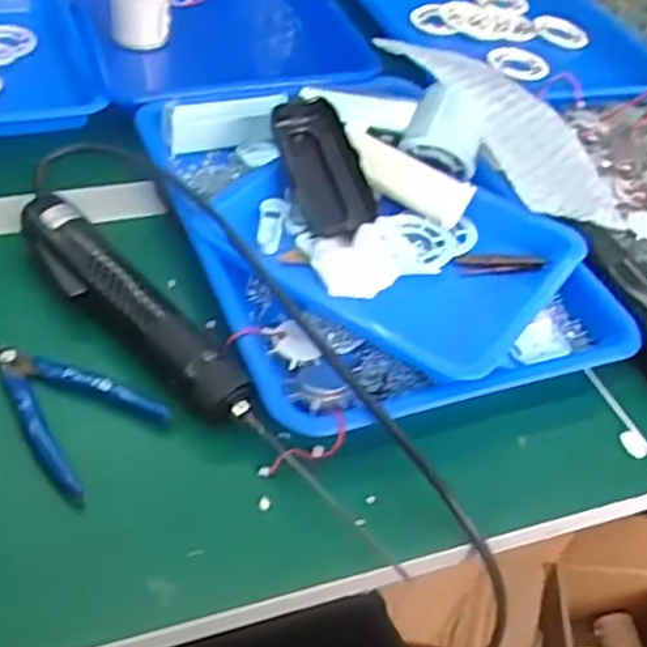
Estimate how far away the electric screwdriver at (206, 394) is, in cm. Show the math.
Opposite edges: (24, 205), (410, 578)
Actual span across the line of sight ≈ 31.2 cm
Span in the image = sqrt((410 - 24)^2 + (578 - 205)^2) = 537 px
Focal length ≈ 770 px
Depth = focal length * actual span / span in the image = 770 * 31.2 / 537 = 44.7 cm
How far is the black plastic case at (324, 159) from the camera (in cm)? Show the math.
Opposite edges: (294, 98), (350, 238)
Actual span across the line of sight ≈ 10.9 cm
Span in the image = sqrt((350 - 294)^2 + (238 - 98)^2) = 151 px
Depth = focal length * actual span / span in the image = 770 * 10.9 / 151 = 55.6 cm
